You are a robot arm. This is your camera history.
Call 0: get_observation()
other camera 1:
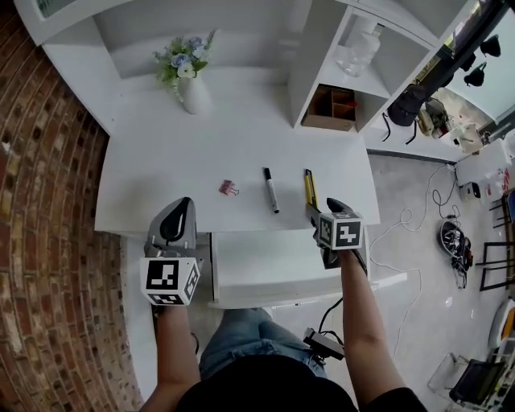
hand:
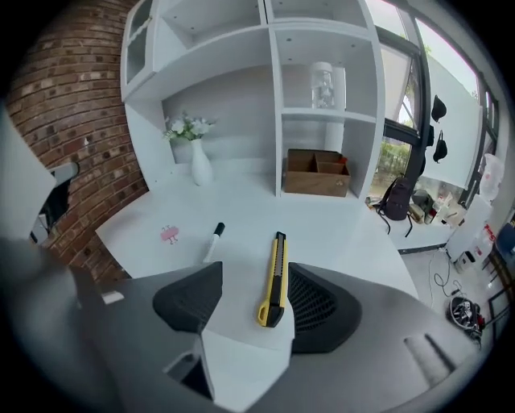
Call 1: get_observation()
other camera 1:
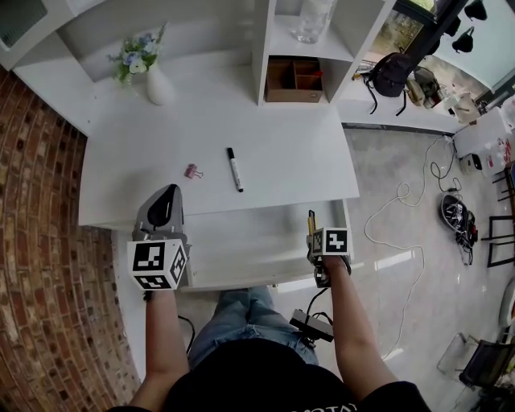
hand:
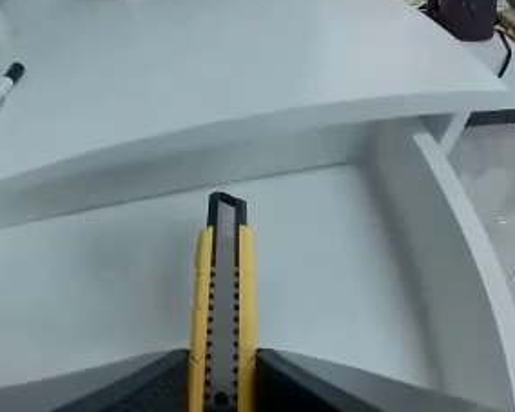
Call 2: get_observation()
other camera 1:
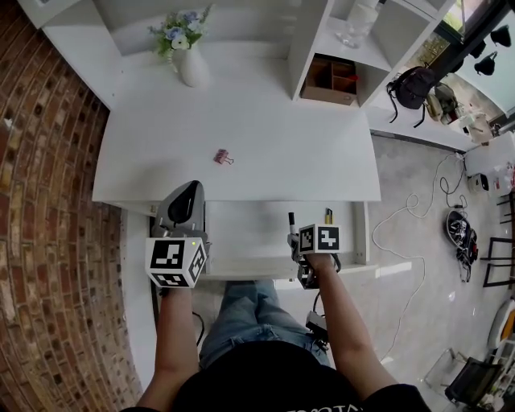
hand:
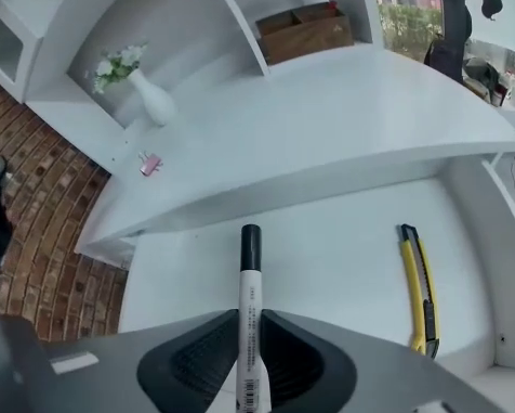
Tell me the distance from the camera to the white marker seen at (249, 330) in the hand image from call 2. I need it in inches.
Roughly 3.5 in from the viewpoint.

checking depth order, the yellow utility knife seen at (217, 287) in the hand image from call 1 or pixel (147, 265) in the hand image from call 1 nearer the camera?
The yellow utility knife seen at (217, 287) in the hand image from call 1, I think.

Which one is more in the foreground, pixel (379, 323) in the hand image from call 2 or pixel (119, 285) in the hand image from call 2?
Pixel (379, 323) in the hand image from call 2, by the look of it.

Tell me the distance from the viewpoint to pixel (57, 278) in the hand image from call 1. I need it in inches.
It's roughly 9.1 in from the lens.

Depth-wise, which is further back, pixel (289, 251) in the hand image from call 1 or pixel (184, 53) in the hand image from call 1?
Pixel (289, 251) in the hand image from call 1.

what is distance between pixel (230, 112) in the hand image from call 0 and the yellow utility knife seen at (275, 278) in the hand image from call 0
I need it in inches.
28.2 in

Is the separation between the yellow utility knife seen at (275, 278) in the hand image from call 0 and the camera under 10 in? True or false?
true

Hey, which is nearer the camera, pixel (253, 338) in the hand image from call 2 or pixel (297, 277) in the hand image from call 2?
Pixel (253, 338) in the hand image from call 2 is closer.

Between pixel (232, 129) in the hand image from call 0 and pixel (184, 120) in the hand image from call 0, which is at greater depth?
Pixel (232, 129) in the hand image from call 0 is the more distant one.

